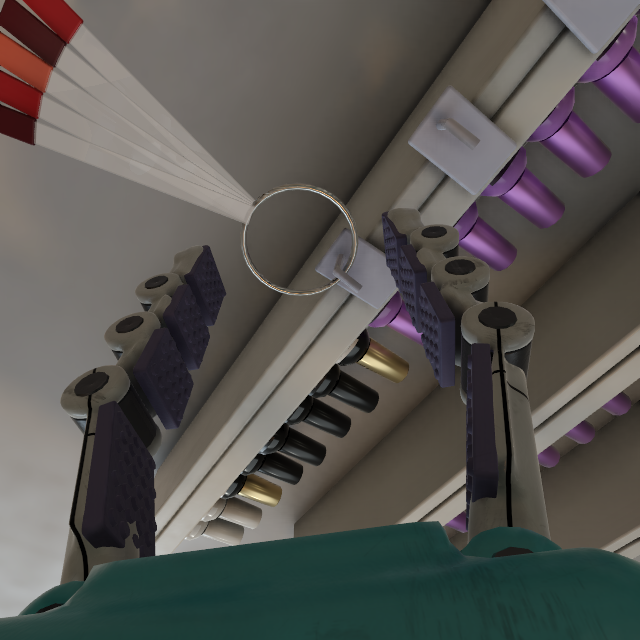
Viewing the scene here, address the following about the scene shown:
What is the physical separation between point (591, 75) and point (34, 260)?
1.139 feet

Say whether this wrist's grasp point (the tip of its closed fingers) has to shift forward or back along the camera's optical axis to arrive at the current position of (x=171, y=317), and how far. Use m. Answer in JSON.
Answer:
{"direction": "back", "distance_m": 0.028}

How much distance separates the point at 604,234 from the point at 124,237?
326 mm

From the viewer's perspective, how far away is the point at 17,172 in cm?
26.2

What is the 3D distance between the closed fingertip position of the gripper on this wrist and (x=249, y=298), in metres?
0.167

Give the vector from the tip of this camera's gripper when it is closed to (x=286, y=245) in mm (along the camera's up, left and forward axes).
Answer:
(36, 16, 141)

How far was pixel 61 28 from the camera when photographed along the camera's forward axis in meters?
0.141

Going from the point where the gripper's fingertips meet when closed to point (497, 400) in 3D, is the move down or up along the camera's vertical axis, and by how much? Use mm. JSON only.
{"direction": "down", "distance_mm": 30}

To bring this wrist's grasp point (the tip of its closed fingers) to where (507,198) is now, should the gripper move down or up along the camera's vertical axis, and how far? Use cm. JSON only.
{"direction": "up", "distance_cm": 4.8}

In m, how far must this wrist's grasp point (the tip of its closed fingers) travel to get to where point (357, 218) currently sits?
0.098

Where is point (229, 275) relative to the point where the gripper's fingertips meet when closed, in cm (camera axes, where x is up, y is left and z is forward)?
(1.6, 5.8, 15.2)

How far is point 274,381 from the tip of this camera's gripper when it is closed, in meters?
0.109

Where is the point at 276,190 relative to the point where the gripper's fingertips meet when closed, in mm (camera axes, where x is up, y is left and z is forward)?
(35, 10, 17)

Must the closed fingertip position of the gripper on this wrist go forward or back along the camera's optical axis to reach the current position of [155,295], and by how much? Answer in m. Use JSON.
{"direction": "back", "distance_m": 0.018}

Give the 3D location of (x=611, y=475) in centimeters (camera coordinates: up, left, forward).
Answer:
(-13.3, -24.9, 35.4)

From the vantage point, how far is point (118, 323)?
117 millimetres

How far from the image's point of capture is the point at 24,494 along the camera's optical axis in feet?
1.361

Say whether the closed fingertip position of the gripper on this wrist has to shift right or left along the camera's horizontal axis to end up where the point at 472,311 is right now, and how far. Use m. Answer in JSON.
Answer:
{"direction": "right", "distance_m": 0.042}

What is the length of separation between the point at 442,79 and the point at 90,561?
255mm

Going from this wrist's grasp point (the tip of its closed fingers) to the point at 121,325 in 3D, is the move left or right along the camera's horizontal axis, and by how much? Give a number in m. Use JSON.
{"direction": "left", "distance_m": 0.048}
